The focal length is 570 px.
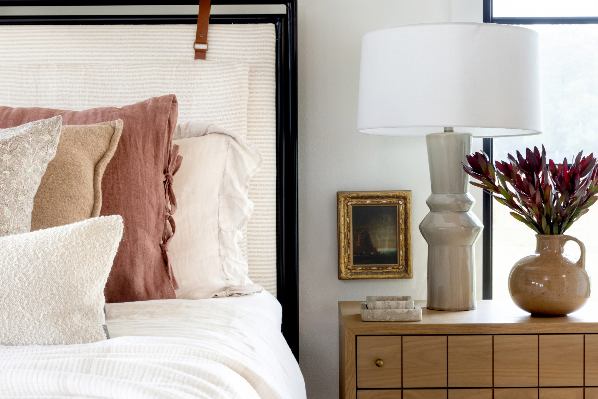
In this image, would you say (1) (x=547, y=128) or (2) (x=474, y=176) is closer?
(2) (x=474, y=176)

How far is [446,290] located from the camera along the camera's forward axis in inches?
61.5

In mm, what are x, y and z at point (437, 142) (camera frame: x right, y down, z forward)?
(388, -159, 1590)

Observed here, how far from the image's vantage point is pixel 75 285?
0.86 metres

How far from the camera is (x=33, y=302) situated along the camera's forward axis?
85 cm

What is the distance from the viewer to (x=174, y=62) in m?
1.75

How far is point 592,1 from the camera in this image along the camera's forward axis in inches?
79.1

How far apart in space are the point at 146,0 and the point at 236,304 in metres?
1.04

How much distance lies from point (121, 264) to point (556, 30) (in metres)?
1.67

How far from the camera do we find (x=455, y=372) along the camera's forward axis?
1.42m

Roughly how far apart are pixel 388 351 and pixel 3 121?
1.13 metres

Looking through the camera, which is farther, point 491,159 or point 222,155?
point 491,159

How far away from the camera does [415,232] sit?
1899 mm

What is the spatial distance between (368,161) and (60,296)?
1231 mm

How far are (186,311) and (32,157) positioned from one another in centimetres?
42

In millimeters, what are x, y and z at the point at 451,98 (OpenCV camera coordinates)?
(385, -253, 1428)

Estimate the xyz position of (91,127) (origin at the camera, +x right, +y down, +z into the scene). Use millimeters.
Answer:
(-473, -164, 1306)

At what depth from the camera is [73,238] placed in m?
0.88

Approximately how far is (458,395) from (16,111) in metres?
1.34

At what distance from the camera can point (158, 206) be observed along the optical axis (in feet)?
4.58

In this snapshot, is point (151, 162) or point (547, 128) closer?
point (151, 162)
